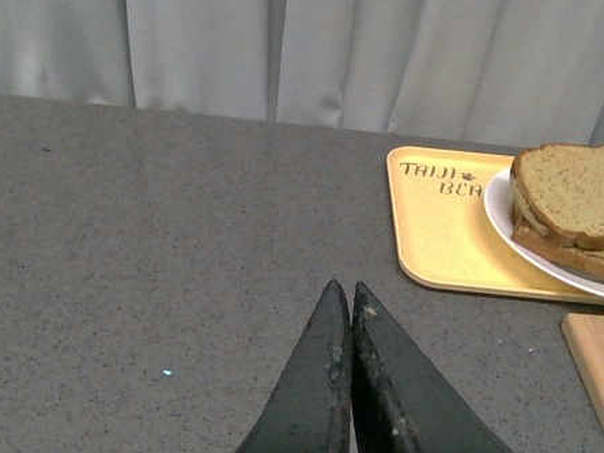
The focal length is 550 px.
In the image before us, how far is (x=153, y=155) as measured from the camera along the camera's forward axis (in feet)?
2.032

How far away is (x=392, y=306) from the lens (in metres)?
0.459

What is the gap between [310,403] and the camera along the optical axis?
0.069 m

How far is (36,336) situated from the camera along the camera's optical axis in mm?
403

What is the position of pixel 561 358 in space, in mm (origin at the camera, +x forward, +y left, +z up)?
(430, -202, -102)

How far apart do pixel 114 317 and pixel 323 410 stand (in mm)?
388

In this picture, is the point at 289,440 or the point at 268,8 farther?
the point at 268,8

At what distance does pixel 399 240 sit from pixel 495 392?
6.41 inches

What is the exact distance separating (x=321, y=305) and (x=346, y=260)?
41.2cm

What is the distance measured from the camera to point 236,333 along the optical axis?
0.420 metres

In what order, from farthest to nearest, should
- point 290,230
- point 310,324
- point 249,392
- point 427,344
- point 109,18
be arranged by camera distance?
point 109,18
point 290,230
point 427,344
point 249,392
point 310,324

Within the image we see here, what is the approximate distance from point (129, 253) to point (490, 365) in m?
0.314

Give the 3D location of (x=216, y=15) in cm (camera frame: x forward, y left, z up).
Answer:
(62.0, 9.9, 24.6)

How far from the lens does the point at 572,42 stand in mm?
606

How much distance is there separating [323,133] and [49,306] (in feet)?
1.285

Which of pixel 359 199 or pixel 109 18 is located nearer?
pixel 359 199

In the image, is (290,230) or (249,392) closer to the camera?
(249,392)

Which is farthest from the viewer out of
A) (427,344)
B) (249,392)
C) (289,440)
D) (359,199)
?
(359,199)

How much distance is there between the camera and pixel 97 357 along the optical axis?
0.393 m

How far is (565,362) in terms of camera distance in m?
0.427

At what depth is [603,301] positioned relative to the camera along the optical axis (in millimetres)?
474

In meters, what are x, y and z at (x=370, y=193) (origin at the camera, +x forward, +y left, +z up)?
(0.590, -0.074, 0.036)

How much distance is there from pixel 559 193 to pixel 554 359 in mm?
150
